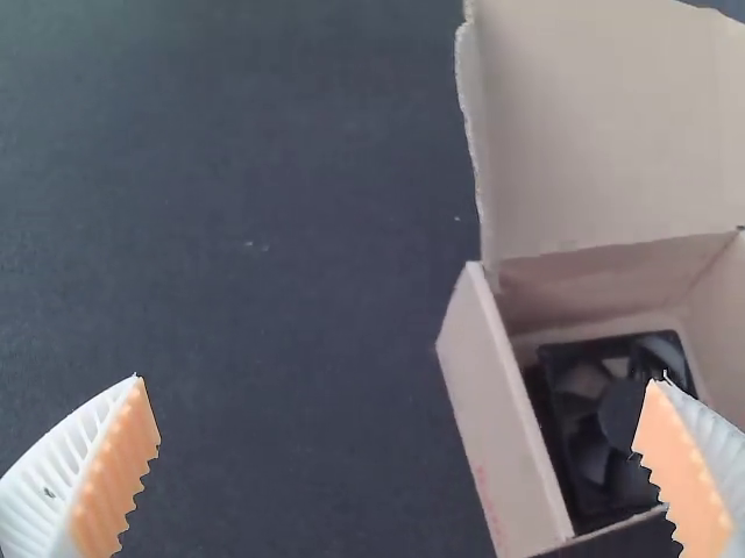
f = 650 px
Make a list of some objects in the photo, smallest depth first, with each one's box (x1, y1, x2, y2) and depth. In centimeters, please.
cardboard box: [438, 0, 745, 558]; 27.8 cm
black cooling fan: [528, 331, 695, 531]; 34.1 cm

